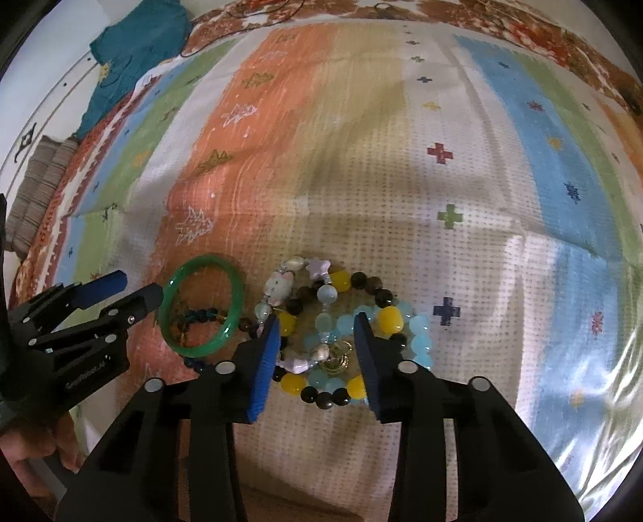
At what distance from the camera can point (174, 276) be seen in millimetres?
166

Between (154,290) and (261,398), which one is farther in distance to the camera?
(154,290)

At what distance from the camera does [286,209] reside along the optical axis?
0.165m

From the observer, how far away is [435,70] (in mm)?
191

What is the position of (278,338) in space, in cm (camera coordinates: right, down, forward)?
(-1.9, 3.4, 10.7)

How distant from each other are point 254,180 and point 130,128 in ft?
1.158

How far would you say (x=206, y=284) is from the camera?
0.539 feet

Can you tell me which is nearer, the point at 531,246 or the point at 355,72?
the point at 531,246

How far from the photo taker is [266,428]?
124 mm

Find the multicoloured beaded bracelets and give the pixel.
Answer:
[342, 329]

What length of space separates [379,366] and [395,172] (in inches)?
4.97

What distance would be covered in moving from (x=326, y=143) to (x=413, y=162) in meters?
0.068

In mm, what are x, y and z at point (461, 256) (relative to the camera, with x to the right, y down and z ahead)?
(83, -4, 129)

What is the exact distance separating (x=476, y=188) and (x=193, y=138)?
268 millimetres

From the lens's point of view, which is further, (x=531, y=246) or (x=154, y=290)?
(x=154, y=290)

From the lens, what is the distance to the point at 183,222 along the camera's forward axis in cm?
18.4

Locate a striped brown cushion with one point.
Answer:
[36,178]

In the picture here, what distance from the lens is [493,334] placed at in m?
0.113

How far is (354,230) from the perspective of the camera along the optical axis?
14.9 centimetres
